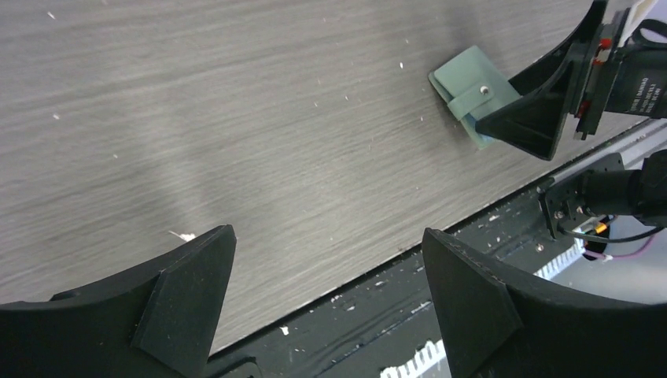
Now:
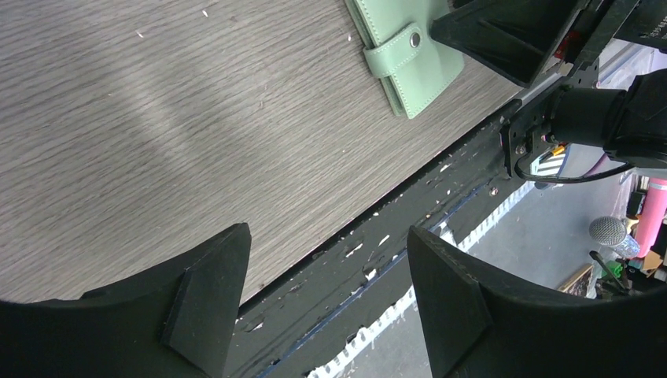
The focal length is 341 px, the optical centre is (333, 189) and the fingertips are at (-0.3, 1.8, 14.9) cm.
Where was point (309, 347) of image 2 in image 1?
[387, 342]
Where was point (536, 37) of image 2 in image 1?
[545, 126]
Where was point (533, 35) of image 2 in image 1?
[542, 125]
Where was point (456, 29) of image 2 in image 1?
[492, 126]
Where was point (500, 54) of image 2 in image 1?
[525, 138]
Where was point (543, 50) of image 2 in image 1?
[551, 136]
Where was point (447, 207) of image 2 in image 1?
[498, 252]
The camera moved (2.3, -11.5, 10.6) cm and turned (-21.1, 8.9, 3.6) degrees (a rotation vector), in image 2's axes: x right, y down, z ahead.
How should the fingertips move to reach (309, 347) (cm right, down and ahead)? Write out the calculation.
Same point in image 1: (387, 342)
Lens distortion: small
Without the rotation = (387, 342) rotated by (21.1, -8.9, -3.6) degrees = (336, 204)
Shift in y = 204 - 347 = -143 px
Pixels from centre = 204 - 189 = 15 px
Depth = (focal length * move down - pixels from centre * move ahead) / shift = (341 * (-11.5) - 15 * 10.6) / (-143) = (-3921.5 - 159) / (-143) = -4080.5 / (-143) = 28.5 cm
Right of the camera = (x - centre x) * depth / focal length = (309 - 333) * 28.5 / 341 = -2.0 cm
Down from the camera = (y - centre y) * depth / focal length = (347 - 189) * 28.5 / 341 = 13.2 cm
Offset = (right, down, depth) - fingertips = (-2.0, 13.2, 28.5) - (-0.3, 1.8, 14.9) = (-1.7, 11.4, 13.6) cm
Between the fingers? no
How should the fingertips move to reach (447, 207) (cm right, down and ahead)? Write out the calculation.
Same point in image 1: (498, 252)
Lens distortion: small
Without the rotation = (498, 252) rotated by (21.1, -8.9, -3.6) degrees = (437, 116)
Shift in y = 116 - 207 = -91 px
Pixels from centre = 116 - 189 = -73 px
Depth = (focal length * move down - pixels from centre * move ahead) / shift = (341 * (-11.5) - (-73) * 10.6) / (-91) = (-3921.5 - (-773.8)) / (-91) = -3147.7 / (-91) = 34.6 cm
Right of the camera = (x - centre x) * depth / focal length = (447 - 333) * 34.6 / 341 = 11.6 cm
Down from the camera = (y - centre y) * depth / focal length = (207 - 189) * 34.6 / 341 = 1.8 cm
Offset = (right, down, depth) - fingertips = (11.6, 1.8, 34.6) - (-0.3, 1.8, 14.9) = (11.9, 0.0, 19.7) cm
Between the fingers? no
